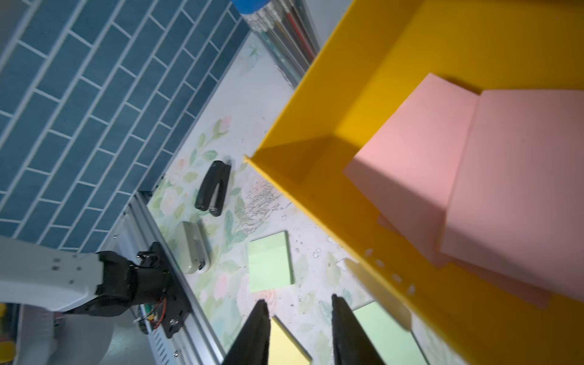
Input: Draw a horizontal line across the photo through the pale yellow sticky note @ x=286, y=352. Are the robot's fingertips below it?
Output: No.
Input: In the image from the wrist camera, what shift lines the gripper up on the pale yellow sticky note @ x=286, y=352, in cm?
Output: Shift 1.7 centimeters to the left and 23.0 centimeters down.
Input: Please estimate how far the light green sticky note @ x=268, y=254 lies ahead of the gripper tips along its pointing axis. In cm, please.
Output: 19.7 centimeters more.
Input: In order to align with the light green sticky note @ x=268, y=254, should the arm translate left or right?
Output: The answer is left.
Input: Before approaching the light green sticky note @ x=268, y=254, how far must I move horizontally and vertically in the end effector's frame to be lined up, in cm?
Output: The sideways and vertical offset from the gripper's axis to the light green sticky note @ x=268, y=254 is 5.0 centimeters to the left and 15.4 centimeters down.
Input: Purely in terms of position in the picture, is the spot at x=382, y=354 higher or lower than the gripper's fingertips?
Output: The spot at x=382, y=354 is lower in the picture.
